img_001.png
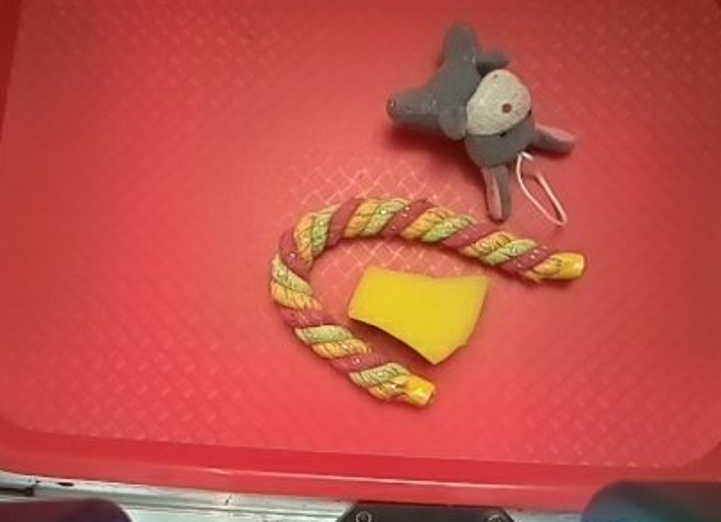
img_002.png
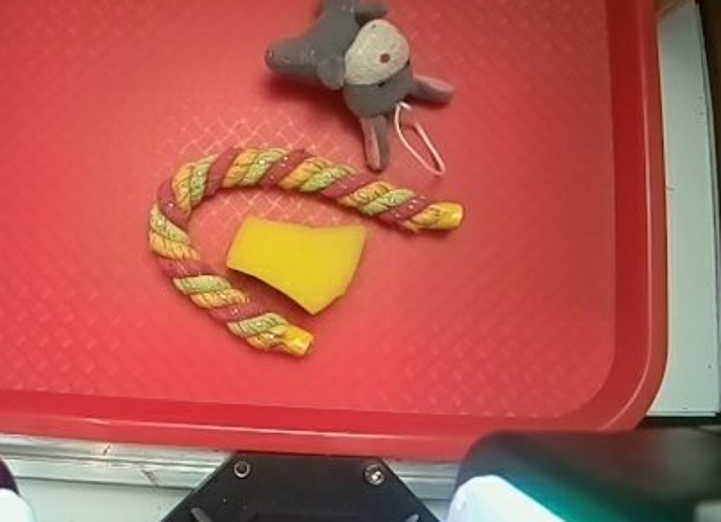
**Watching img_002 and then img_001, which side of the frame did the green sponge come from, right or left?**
left

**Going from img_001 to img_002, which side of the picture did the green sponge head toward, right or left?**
left

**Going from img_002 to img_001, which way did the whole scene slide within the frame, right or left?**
right

